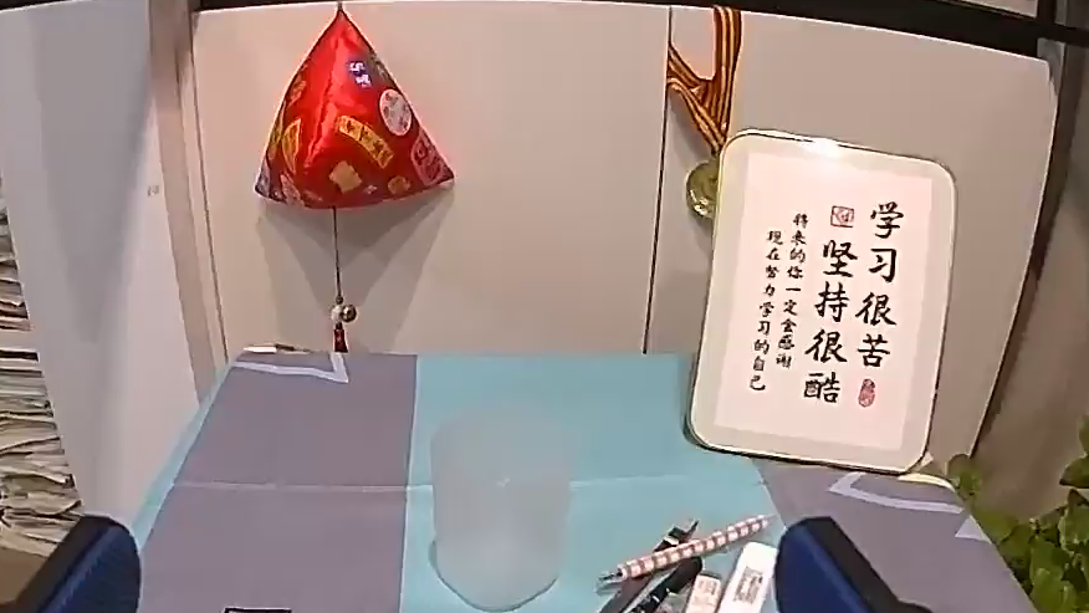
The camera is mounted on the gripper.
1. Scanning this photo from bottom to top, which of the frosted plastic cup or the red ornament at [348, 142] do you reach last?
[A] the red ornament [B] the frosted plastic cup
[A] the red ornament
2. The red ornament never gets reached by a sideways scan starting at the image centre if the scan goes which way, right or left?
[A] right [B] left
[A] right
3. If the picture were mirrored top-to-bottom, would the frosted plastic cup then sit nearer the top edge than the red ornament?
[A] yes [B] no
[A] yes
4. In a depth map from this camera where larger values mean farther, would the frosted plastic cup have a larger value than the red ornament?
[A] no [B] yes
[A] no
